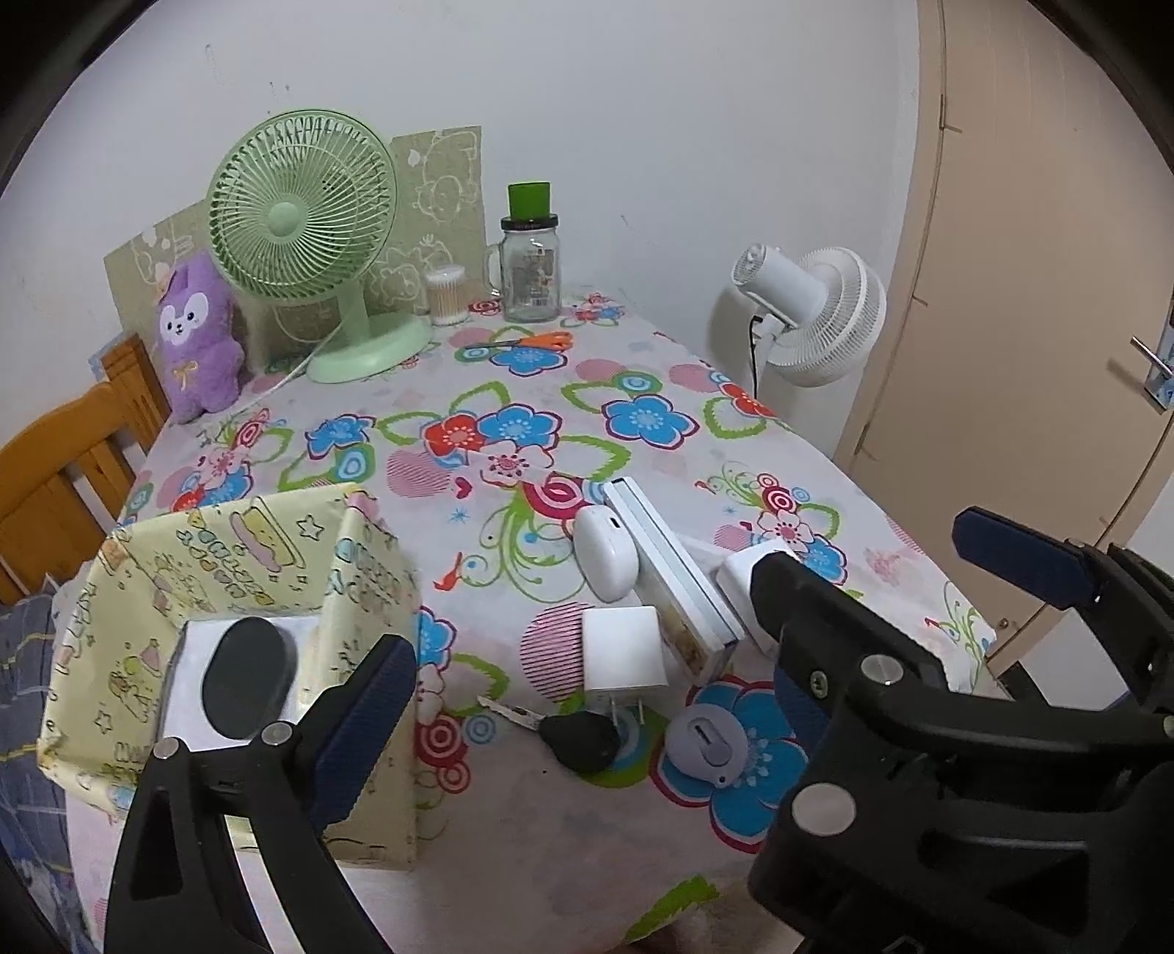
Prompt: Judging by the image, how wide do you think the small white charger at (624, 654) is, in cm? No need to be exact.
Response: It's about 4cm across.

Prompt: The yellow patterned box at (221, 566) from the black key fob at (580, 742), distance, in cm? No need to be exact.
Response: Straight line: 21cm.

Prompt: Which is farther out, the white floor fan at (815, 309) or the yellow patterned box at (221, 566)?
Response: Probably the white floor fan.

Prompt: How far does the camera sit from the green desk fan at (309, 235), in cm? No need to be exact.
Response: The depth is 30cm.

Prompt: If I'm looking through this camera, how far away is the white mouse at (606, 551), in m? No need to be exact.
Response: Somewhere near 0.23m.

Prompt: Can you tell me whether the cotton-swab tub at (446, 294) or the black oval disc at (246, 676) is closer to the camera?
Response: The closer one is the black oval disc.

